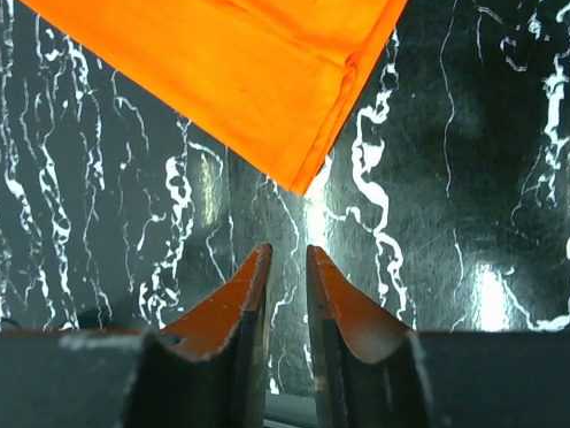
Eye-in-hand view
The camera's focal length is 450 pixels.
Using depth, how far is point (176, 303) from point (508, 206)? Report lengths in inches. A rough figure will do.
11
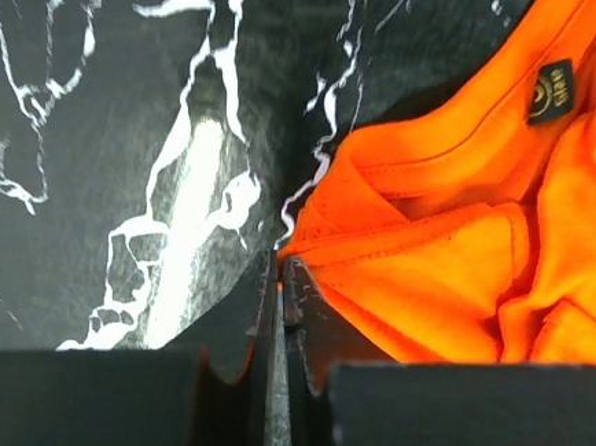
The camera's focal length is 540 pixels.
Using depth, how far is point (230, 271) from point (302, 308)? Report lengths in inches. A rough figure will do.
3
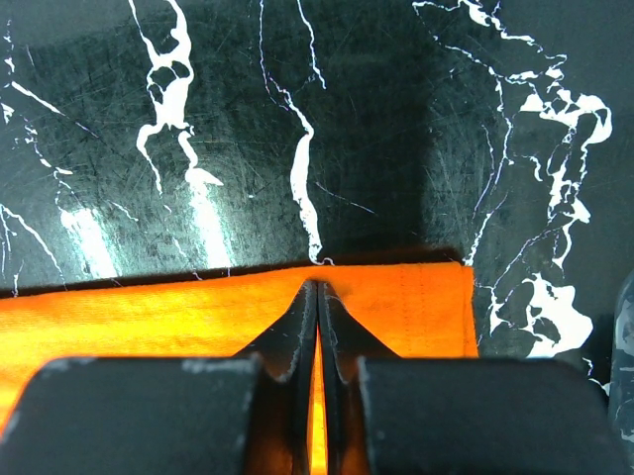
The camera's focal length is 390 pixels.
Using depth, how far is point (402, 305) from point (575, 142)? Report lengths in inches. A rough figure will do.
3
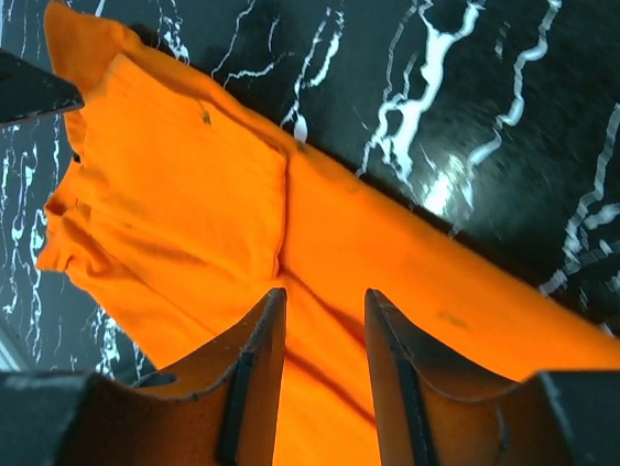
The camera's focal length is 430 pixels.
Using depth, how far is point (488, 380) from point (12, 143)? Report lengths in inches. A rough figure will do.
19
